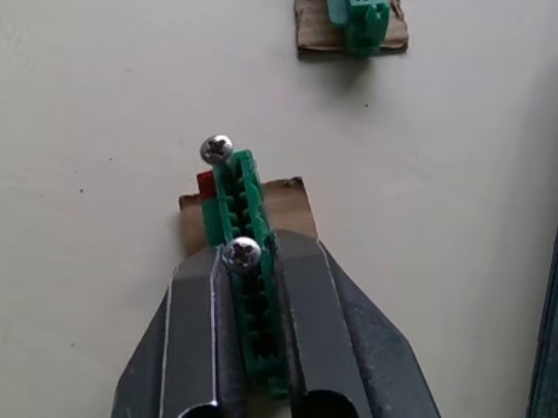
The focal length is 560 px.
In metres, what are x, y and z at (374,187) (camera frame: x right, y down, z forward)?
(0.021, -0.005, 0.130)

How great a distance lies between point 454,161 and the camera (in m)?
0.135

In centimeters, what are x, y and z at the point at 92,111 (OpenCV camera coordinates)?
(-4.7, -2.4, 13.5)

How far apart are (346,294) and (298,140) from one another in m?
0.063

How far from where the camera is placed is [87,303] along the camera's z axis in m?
0.112

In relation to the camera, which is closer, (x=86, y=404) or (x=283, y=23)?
(x=86, y=404)

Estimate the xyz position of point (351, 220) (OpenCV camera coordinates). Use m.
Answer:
(0.016, 0.003, 0.126)

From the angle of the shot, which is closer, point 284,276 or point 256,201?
point 284,276

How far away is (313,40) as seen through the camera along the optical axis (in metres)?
0.148

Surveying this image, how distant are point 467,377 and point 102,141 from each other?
96 millimetres

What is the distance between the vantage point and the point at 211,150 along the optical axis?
10.7cm

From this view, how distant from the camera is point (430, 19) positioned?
15.5 centimetres

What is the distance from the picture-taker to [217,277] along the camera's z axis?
91 millimetres

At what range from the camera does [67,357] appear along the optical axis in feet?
0.349

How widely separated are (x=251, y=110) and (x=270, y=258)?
0.169ft

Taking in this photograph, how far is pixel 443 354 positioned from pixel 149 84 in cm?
9.3

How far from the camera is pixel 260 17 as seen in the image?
153mm

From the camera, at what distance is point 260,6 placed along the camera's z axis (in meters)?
0.155

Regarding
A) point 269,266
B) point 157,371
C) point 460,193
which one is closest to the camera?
point 157,371

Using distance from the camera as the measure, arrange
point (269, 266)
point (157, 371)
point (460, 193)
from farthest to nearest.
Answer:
point (460, 193), point (269, 266), point (157, 371)

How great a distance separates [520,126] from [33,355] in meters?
0.124

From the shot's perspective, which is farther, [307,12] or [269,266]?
[307,12]
